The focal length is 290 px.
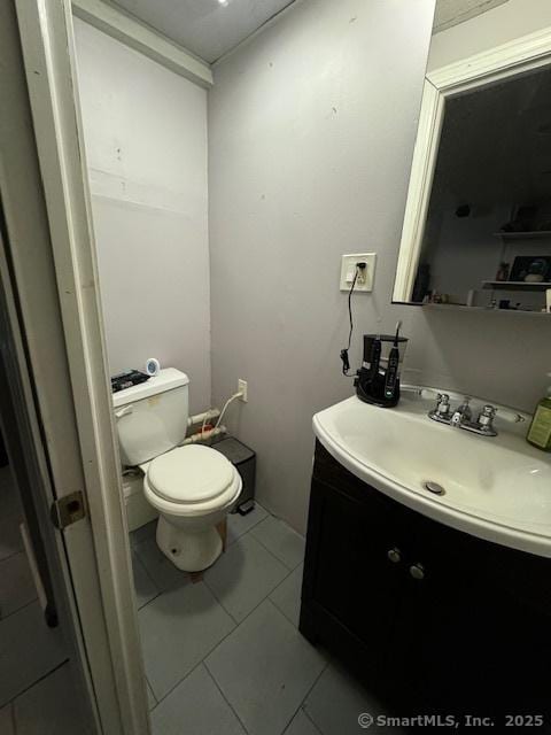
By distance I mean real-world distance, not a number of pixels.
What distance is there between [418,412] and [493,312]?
358mm

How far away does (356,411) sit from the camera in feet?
3.01

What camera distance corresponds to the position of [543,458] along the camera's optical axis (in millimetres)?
731

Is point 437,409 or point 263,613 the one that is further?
point 263,613

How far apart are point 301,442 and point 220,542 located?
592 mm

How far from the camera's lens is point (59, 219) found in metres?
0.37

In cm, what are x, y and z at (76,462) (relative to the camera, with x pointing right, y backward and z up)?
(-31, -45, -15)

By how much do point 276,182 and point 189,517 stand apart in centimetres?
137

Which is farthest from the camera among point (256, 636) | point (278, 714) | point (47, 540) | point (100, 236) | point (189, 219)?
point (189, 219)

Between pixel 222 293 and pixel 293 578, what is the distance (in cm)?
142

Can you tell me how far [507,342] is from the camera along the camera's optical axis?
0.84m

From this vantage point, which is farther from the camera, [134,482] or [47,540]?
[134,482]

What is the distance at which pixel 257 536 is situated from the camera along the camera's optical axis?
1.46 meters

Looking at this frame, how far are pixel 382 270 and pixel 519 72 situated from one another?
0.54 m

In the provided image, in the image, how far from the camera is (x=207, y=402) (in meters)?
1.85

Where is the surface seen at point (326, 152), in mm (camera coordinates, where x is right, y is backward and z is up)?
(187, -1067, 786)

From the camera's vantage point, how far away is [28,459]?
53cm

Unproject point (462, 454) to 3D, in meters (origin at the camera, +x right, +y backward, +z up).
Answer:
(0.52, -0.81, -0.24)

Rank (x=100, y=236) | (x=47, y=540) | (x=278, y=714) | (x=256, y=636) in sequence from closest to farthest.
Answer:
(x=47, y=540), (x=278, y=714), (x=256, y=636), (x=100, y=236)

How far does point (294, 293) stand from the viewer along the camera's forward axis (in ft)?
4.19

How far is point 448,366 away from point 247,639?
1.19 meters

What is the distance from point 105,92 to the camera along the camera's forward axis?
46.4 inches

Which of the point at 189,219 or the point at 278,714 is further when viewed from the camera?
the point at 189,219
